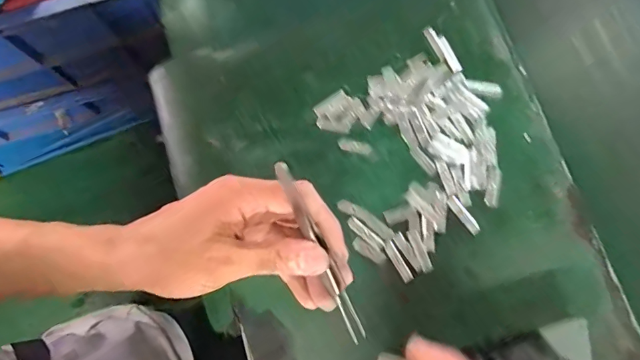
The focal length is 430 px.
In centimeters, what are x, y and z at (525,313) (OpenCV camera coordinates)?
(15.1, 9.8, 31.9)

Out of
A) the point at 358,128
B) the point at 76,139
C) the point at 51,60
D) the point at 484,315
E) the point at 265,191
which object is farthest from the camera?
the point at 76,139

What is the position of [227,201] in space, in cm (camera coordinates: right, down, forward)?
(-5.5, 1.3, 25.3)

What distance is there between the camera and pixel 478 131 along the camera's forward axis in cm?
35.7

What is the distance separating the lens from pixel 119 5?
0.58m

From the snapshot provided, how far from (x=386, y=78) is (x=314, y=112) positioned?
6.7cm

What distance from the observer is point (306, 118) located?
36.3cm

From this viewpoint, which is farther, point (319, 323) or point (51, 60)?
point (51, 60)

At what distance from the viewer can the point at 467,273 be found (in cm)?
32.9

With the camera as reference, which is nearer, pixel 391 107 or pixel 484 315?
pixel 484 315

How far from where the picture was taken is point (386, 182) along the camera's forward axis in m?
0.35

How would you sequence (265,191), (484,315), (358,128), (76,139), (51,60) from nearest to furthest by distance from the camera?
(265,191) < (484,315) < (358,128) < (51,60) < (76,139)

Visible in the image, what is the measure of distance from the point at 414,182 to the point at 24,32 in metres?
0.55

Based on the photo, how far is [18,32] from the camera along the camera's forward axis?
56.0cm

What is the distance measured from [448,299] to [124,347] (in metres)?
0.30

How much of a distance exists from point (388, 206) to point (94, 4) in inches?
18.97

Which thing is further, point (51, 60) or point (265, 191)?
point (51, 60)

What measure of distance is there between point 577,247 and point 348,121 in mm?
200

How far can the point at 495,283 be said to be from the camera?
1.070ft

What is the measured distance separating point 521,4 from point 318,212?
1.198ft

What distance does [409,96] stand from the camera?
36.0 cm

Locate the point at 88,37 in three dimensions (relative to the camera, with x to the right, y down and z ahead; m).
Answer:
(-0.340, -0.209, 0.631)

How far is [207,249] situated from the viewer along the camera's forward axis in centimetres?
24.2
